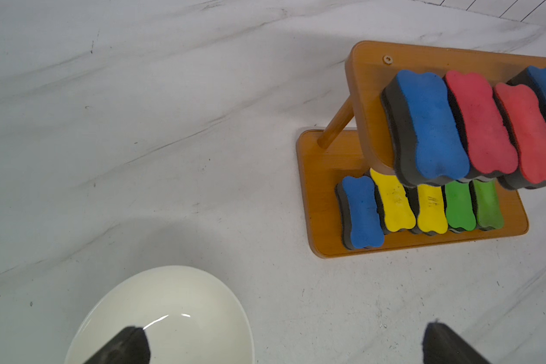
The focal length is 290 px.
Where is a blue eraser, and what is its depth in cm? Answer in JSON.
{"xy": [355, 190], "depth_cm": 30.3}
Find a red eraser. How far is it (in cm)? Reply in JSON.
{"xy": [492, 152], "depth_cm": 18.3}
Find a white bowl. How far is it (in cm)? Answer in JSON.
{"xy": [173, 300], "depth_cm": 24.4}
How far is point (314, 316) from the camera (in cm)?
28.3
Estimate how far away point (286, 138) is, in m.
0.338
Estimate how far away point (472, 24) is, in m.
0.493
